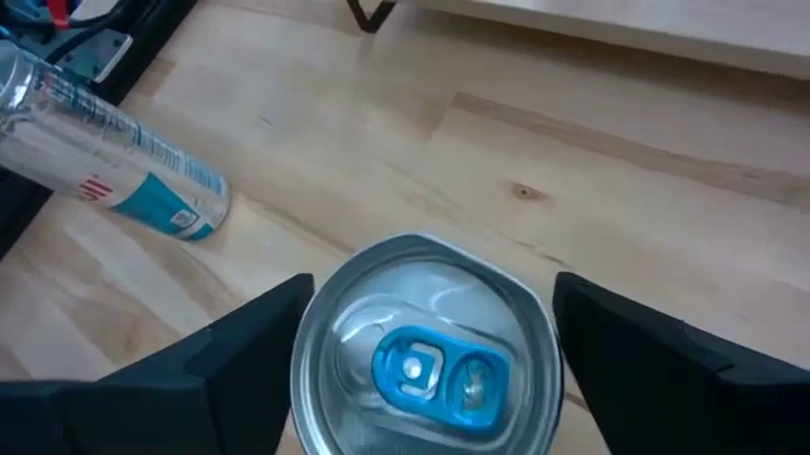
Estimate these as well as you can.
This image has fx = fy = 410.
Q1. A vertical partition drawn in the image halfway between the blue-topped can @ (425, 378) and the tall can @ (77, 145) splits the picture in two. Which part holds the blue-topped can @ (425, 378): right or left?
A1. right

Q2. Explaining to a person looking back at the camera: is the tall can @ (77, 145) on their right or left relative to the blue-topped can @ (425, 378)?
A2. right

Q3. If the picture loses rows of pixels from its bottom, does the tall can @ (77, 145) outlast the blue-topped can @ (425, 378)?
A3. yes

